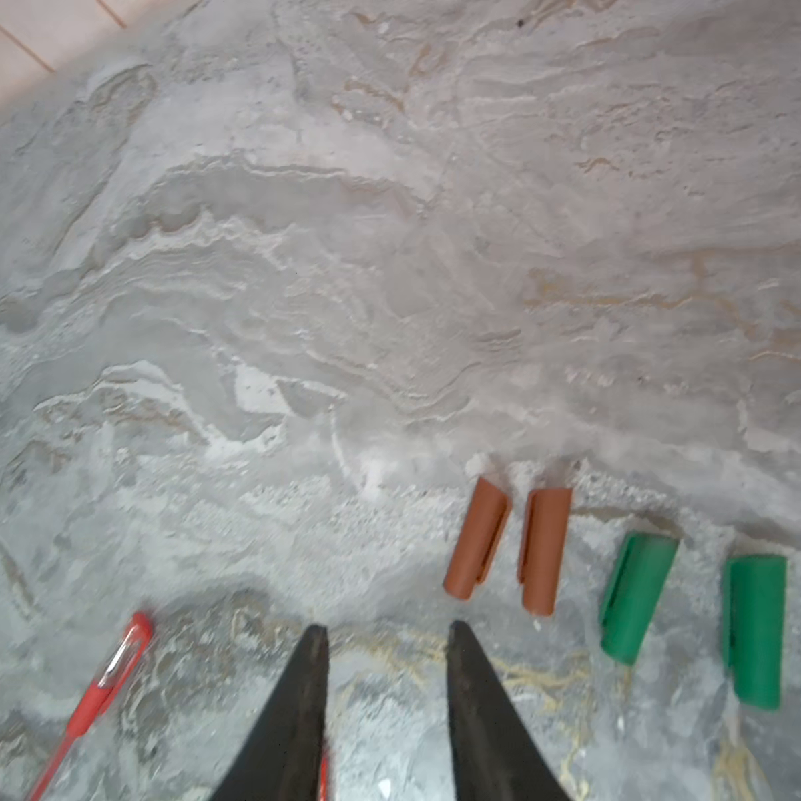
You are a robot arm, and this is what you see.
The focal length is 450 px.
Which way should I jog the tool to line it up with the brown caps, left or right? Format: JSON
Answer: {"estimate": "right"}
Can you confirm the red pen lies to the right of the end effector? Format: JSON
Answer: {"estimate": false}
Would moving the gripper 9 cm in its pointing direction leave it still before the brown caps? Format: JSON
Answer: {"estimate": false}
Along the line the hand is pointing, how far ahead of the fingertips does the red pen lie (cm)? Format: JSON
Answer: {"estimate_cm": 7.2}
